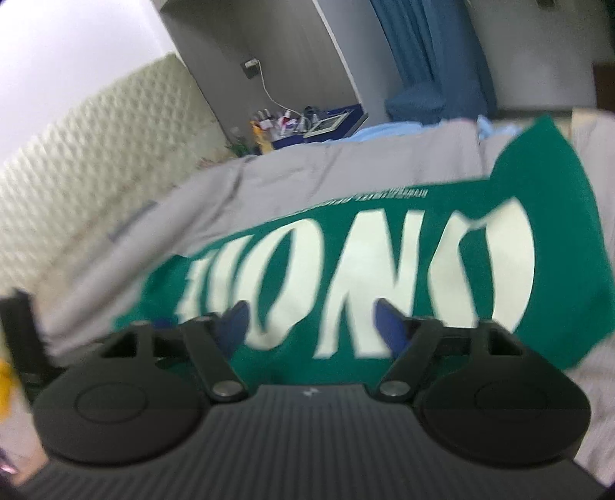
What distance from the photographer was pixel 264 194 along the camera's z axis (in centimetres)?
67.2

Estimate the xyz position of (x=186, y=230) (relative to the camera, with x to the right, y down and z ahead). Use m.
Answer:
(-0.308, -0.024, 0.658)

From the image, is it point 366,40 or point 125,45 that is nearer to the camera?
point 125,45

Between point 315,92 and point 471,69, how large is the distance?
877mm

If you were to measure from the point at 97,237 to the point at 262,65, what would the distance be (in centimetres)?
121.1

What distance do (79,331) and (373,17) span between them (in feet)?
7.255

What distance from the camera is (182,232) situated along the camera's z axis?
0.649 meters

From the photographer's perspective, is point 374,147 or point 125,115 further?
point 125,115

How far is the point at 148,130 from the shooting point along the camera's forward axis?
91.5cm

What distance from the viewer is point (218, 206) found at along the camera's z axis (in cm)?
70.2

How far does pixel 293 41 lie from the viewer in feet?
3.890

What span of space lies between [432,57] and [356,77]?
0.861 meters

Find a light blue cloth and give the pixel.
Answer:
(404, 129)

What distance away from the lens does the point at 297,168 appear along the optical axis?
2.213 ft

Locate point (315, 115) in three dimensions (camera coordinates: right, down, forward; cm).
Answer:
(2.2, -62.8, 133.9)

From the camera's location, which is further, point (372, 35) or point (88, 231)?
point (372, 35)

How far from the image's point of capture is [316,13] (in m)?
1.028

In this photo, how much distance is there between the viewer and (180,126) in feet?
3.372
